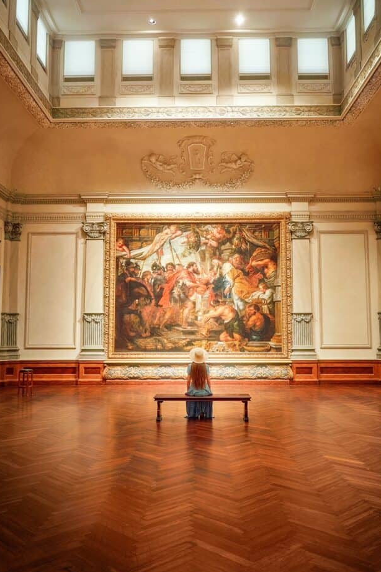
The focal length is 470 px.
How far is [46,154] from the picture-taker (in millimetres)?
13479

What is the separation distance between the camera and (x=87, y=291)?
1327 centimetres

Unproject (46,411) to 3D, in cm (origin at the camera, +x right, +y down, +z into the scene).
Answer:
(-261, 226, 860)

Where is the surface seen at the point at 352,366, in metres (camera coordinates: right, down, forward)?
(4.45, 2.23, 13.00)

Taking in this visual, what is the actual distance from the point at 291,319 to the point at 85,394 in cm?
587

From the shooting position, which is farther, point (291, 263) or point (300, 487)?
point (291, 263)

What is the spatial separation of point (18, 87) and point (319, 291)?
9153 mm

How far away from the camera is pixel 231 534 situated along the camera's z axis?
3299 millimetres

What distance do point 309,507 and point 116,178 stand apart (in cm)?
1136

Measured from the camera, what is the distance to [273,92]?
12133 mm

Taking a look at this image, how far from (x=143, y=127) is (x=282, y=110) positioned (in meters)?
3.63

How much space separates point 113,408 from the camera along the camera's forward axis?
892cm

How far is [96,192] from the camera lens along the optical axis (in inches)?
531

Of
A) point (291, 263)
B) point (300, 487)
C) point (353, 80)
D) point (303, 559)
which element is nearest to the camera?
point (303, 559)

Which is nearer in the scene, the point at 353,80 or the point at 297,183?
the point at 353,80

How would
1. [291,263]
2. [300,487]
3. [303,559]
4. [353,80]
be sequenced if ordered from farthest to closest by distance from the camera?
[291,263] > [353,80] > [300,487] > [303,559]

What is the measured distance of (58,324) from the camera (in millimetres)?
13259

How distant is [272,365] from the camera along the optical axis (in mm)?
12977

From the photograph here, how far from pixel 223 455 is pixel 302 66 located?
10.6 metres

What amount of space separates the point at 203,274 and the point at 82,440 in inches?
303

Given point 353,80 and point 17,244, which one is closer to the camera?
point 353,80

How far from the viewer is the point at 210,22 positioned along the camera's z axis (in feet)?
38.7

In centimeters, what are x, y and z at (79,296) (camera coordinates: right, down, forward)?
(-313, 30, 1334)
